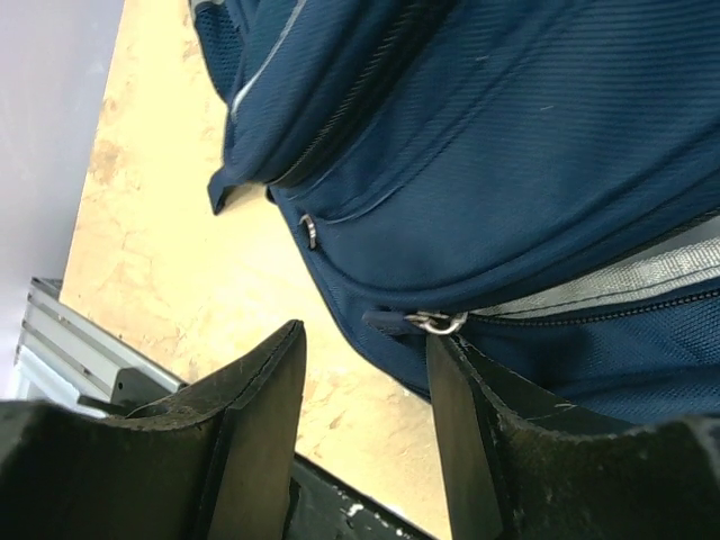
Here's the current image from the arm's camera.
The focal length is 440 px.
Q: In 3D, how far are the fingertips from the bag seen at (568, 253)? Answer in a sentence.
A: From the end effector fingertips to the bag it is 68 millimeters.
Q: tool tip to the small metal zip slider seen at (435, 323), distance please
Answer in a sentence.
A: The gap from the gripper tips to the small metal zip slider seen at (435, 323) is around 25 millimeters.
